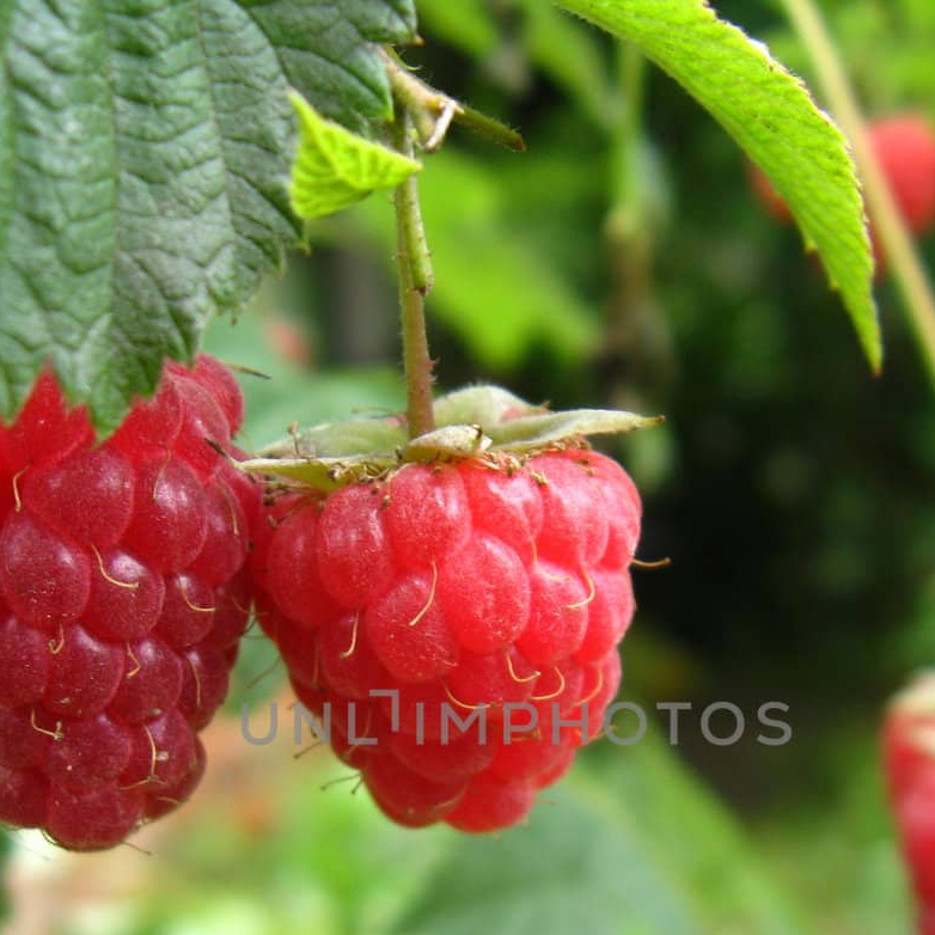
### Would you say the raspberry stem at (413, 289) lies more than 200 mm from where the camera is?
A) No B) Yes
A) No

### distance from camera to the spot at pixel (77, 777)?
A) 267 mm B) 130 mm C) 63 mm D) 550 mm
B) 130 mm

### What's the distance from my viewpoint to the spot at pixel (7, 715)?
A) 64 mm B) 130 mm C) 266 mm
B) 130 mm

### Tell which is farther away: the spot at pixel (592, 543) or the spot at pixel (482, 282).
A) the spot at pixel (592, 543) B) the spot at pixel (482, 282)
B) the spot at pixel (482, 282)

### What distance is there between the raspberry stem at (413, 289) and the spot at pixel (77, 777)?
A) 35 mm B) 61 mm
A) 35 mm

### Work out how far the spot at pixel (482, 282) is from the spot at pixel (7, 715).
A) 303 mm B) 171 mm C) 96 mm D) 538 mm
B) 171 mm

